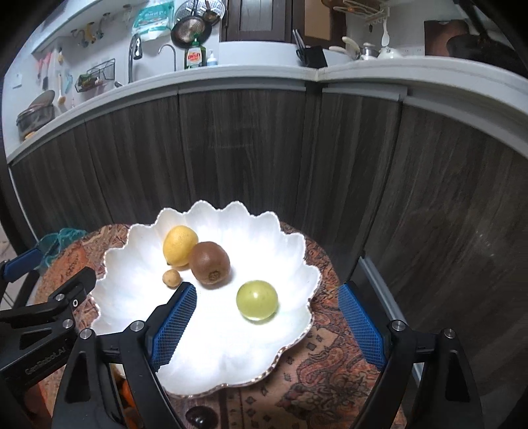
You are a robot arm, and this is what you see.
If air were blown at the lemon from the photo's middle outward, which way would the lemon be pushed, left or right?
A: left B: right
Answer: A
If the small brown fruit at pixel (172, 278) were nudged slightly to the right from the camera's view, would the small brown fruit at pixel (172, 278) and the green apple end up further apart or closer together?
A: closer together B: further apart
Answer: A
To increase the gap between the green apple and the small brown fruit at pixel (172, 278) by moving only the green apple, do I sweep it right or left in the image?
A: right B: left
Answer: A
